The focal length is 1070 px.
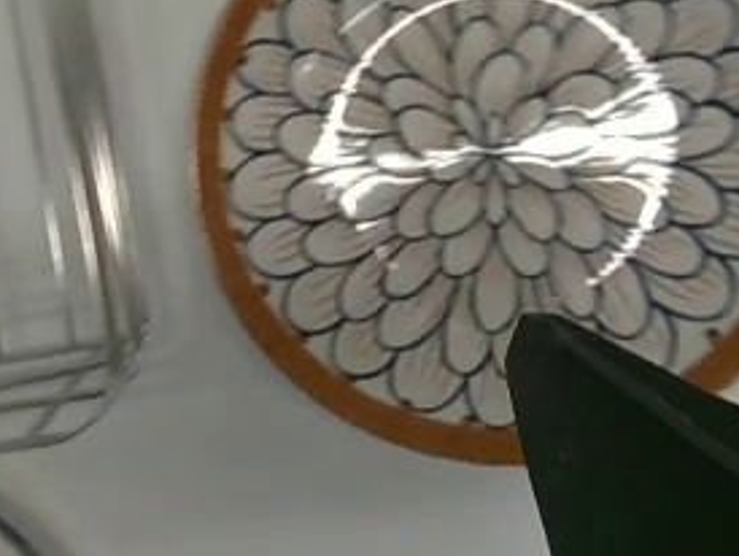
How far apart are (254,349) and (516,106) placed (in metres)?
0.129

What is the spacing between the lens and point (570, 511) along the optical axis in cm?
13.4

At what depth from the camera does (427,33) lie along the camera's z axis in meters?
0.380

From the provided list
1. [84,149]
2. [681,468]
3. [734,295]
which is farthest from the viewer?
[84,149]

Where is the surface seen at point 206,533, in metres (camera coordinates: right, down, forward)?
(-0.062, 0.095, 0.403)

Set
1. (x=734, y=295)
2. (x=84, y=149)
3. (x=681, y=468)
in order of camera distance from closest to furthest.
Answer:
1. (x=681, y=468)
2. (x=734, y=295)
3. (x=84, y=149)

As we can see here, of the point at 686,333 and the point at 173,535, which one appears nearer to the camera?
the point at 686,333

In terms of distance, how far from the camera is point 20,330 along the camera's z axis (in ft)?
1.321

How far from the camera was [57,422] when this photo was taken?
0.405 meters

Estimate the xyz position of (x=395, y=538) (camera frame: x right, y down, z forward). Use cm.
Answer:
(0.8, 9.3, 39.8)

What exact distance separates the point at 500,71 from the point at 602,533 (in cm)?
27.8

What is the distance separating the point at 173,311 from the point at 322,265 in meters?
0.061

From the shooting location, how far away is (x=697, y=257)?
1.237ft

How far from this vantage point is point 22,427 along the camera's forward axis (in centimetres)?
40.6

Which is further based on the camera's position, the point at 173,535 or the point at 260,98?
the point at 173,535

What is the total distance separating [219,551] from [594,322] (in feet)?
0.526

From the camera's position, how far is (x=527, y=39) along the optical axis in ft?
1.246

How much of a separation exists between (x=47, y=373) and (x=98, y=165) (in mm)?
83

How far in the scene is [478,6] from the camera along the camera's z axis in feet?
1.242

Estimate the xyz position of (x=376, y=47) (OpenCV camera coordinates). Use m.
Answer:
(0.002, -0.083, 0.381)

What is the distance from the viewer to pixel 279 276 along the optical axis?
37.2 centimetres

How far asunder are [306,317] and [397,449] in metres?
0.062
